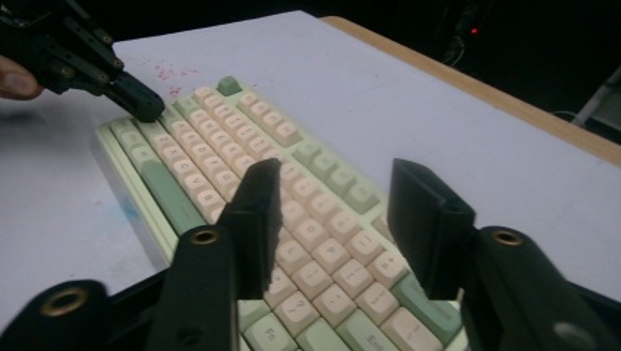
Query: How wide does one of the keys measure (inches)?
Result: Approx. 0.7 inches.
